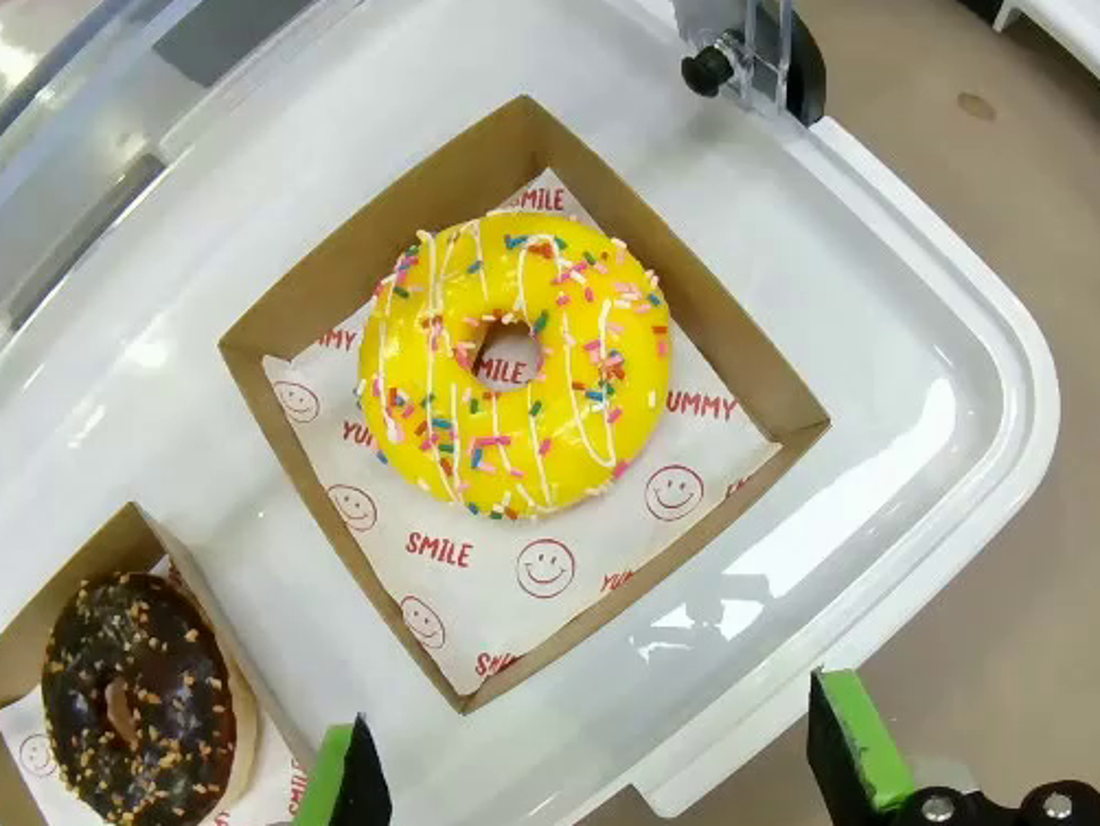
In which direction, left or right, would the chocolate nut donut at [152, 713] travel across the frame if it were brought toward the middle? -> right
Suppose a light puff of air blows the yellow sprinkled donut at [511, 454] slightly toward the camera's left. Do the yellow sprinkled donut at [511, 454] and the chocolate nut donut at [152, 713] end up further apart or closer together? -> closer together
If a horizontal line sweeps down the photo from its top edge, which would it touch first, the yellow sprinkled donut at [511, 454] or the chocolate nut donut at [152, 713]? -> the yellow sprinkled donut
